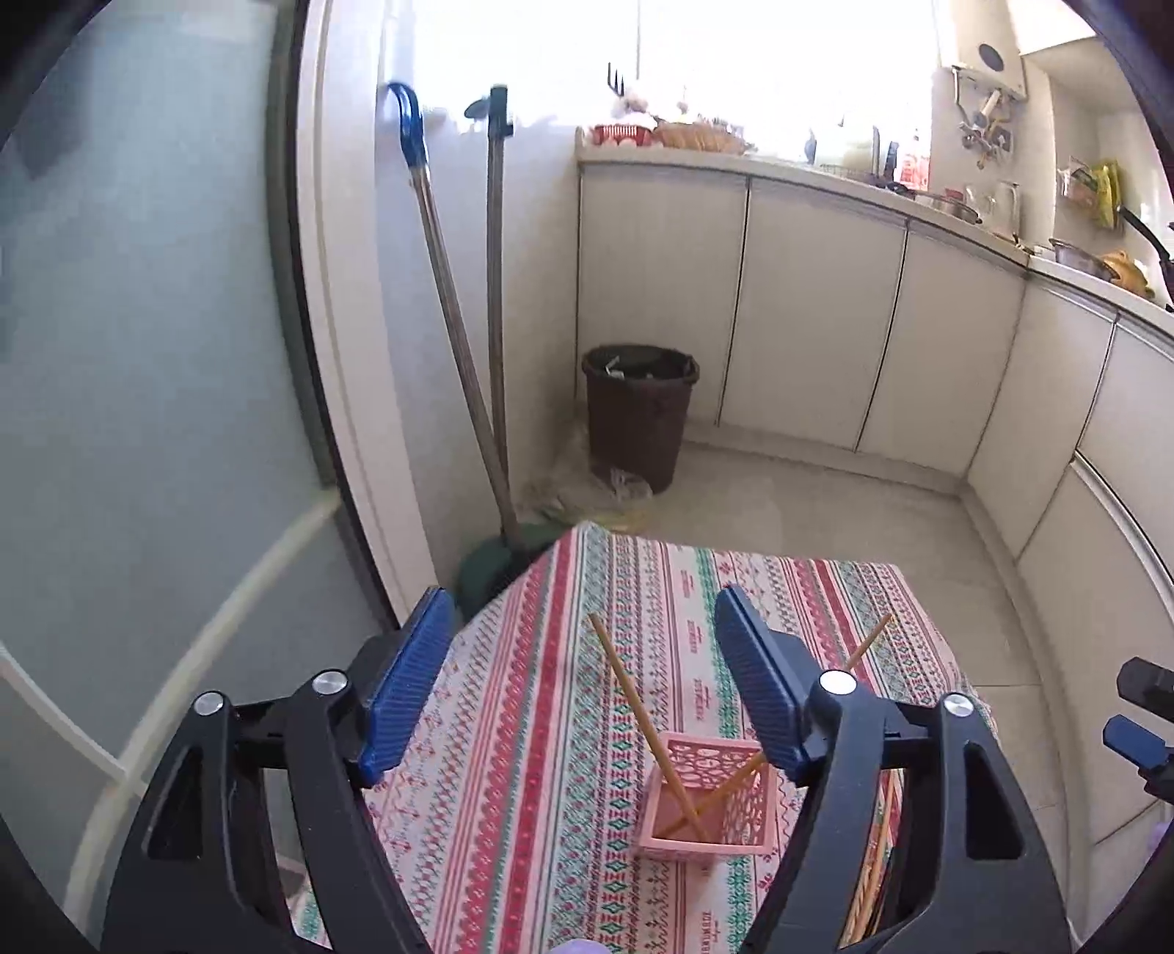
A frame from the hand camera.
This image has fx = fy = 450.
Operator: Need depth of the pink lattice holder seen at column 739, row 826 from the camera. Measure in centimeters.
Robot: That's 22.3 centimeters.
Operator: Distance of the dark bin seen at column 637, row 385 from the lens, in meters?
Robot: 0.880 meters or so.
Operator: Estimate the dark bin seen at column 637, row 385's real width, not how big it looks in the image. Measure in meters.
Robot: It's about 0.213 meters across.
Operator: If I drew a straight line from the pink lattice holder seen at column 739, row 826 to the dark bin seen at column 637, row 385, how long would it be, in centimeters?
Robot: Roughly 77.8 centimeters in a straight line.
